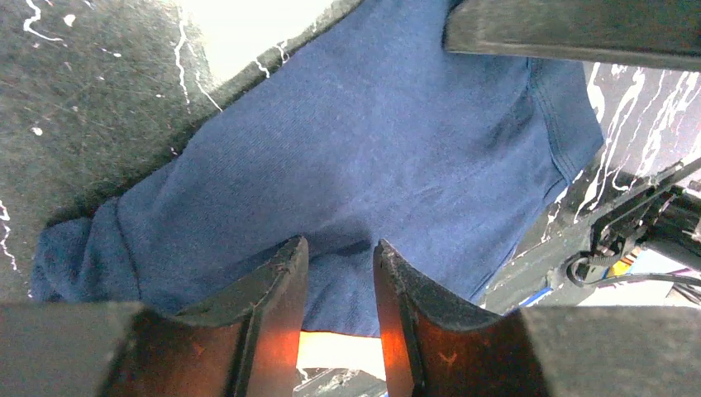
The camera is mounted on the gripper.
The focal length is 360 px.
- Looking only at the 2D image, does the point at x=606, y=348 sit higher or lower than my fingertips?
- In the 2D image, the point at x=606, y=348 appears lower than the fingertips.
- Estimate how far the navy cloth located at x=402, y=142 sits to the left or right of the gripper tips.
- The arm's lateral step to align the jaws with the navy cloth is 3 cm to the right.
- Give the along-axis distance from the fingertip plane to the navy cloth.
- Along the gripper's pointing direction, the navy cloth lies ahead of the fingertips by 3 cm.
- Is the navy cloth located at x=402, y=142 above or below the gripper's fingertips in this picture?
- In the picture, the navy cloth located at x=402, y=142 is above the gripper's fingertips.
